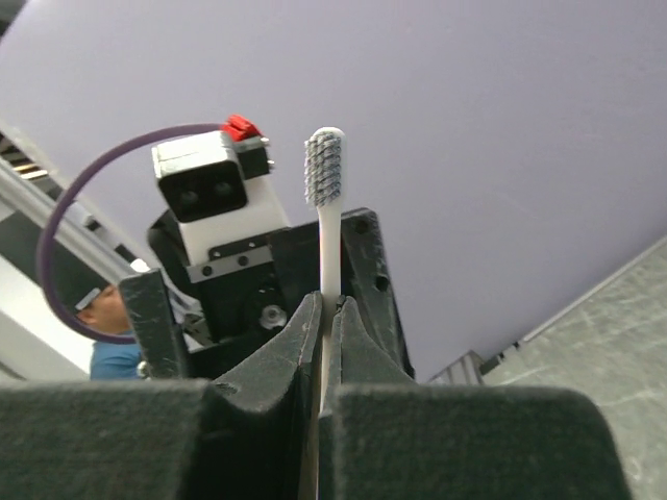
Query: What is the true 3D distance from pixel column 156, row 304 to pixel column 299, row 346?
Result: ~15.1 cm
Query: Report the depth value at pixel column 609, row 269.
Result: ~68.7 cm
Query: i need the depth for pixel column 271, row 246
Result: ~25.0 cm
